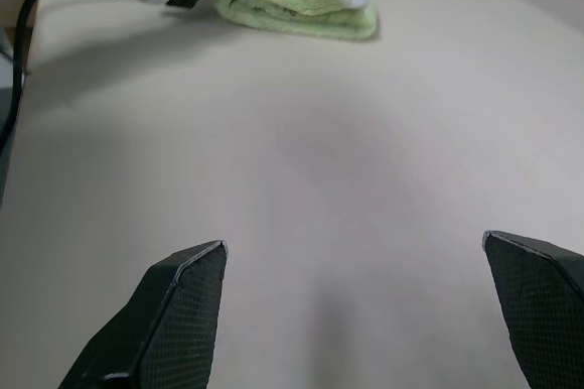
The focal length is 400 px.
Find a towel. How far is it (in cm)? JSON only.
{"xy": [340, 12], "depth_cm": 33.6}
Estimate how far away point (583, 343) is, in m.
0.065
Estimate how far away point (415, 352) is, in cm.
15.1
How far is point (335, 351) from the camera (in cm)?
15.3
